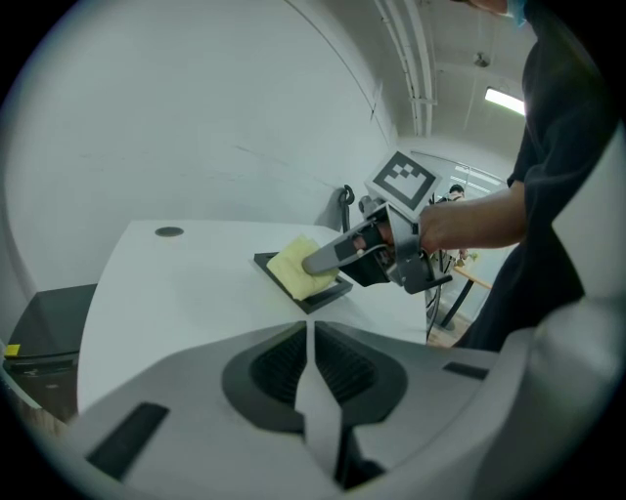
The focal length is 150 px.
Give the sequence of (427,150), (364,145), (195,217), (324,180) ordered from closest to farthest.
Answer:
(195,217), (324,180), (364,145), (427,150)

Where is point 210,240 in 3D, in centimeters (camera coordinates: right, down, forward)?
(-22.4, -2.0, 28.9)

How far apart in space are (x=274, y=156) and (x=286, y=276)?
792 millimetres

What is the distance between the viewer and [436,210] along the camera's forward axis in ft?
0.447

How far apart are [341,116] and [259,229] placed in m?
1.222

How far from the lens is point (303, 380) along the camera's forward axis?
0.326 ft

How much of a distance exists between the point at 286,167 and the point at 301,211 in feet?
1.127

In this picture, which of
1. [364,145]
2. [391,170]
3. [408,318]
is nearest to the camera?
[391,170]

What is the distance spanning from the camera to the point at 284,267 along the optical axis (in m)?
0.196

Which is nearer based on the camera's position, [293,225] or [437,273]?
[437,273]

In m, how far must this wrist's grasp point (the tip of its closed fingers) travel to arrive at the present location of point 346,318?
0.093

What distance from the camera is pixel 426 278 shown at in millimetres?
146

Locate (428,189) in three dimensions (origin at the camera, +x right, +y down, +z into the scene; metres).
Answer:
(0.118, -0.060, 0.119)

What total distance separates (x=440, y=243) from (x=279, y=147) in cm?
88.3

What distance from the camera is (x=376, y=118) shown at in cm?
134.1

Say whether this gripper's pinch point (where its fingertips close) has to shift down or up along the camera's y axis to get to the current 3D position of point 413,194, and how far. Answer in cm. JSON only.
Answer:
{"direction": "up", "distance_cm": 10.7}

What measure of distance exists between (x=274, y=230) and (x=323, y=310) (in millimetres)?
374

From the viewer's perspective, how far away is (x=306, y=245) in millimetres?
204

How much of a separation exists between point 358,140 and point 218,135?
131.7cm

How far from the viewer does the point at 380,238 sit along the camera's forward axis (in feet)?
0.502

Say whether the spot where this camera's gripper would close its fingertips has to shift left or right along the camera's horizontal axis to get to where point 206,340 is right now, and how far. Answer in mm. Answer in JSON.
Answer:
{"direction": "left", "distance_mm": 102}

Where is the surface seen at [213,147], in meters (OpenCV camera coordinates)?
(-0.422, -0.440, 0.490)

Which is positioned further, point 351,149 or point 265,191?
point 351,149

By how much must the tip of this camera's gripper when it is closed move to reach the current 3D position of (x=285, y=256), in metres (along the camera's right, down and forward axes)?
(-0.045, -0.044, 0.093)

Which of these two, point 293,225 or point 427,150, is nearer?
point 293,225

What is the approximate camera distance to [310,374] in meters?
0.106

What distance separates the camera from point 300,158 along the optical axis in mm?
867
